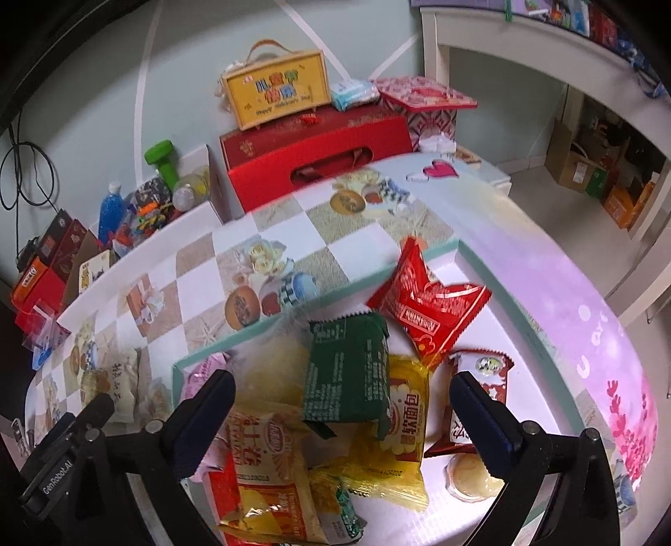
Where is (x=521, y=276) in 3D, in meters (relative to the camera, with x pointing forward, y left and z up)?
(0.212, -0.181, 0.020)

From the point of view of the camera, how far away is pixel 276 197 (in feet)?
1.264

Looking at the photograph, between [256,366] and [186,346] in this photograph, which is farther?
[186,346]

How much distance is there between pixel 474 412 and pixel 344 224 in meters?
0.241

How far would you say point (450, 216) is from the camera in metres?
0.265

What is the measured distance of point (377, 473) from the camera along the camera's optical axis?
0.113 m

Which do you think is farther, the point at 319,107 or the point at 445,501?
the point at 319,107

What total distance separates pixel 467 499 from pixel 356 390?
12.9 cm

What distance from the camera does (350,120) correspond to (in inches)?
15.19

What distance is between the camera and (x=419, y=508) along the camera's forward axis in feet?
0.388

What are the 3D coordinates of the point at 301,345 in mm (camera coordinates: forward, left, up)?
(174, 26, -34)

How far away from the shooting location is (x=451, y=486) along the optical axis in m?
0.134

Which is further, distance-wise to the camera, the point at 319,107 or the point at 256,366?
the point at 319,107

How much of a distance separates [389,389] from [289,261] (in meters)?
0.183

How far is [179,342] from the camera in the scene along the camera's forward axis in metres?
0.238

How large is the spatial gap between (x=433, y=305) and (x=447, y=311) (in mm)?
11

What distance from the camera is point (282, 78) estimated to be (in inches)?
14.11
